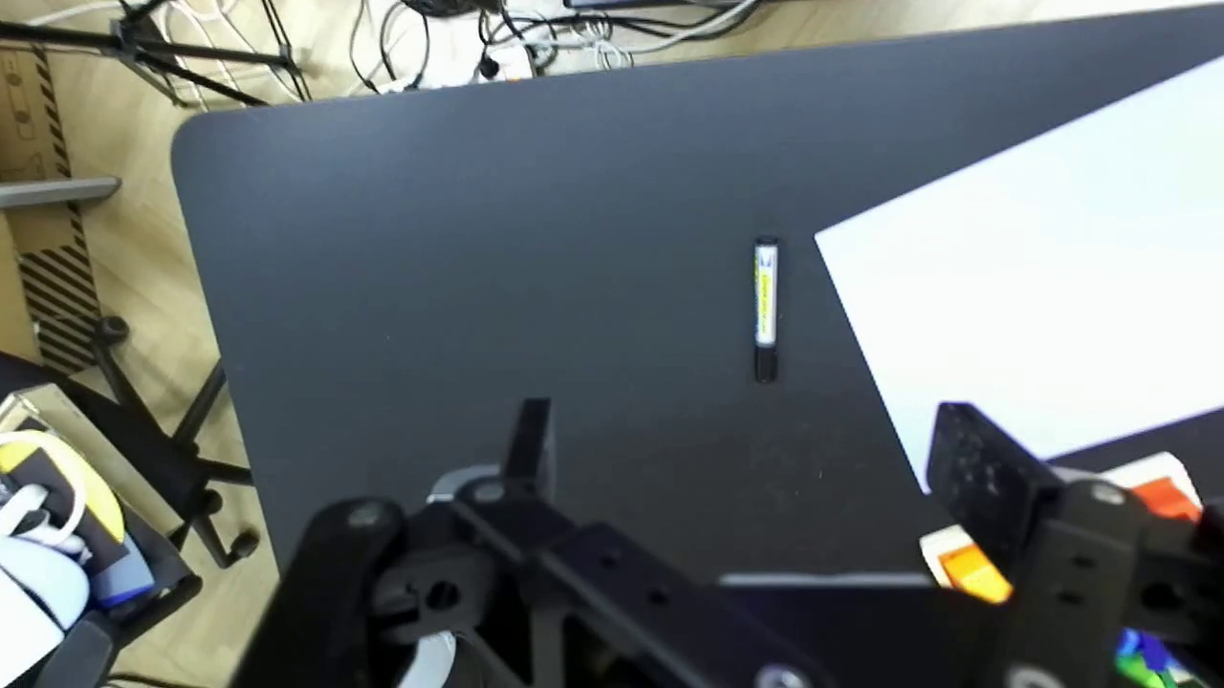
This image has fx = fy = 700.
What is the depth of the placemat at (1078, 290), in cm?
58.3
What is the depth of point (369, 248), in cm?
66.4
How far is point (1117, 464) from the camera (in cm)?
58.9
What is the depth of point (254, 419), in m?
0.76
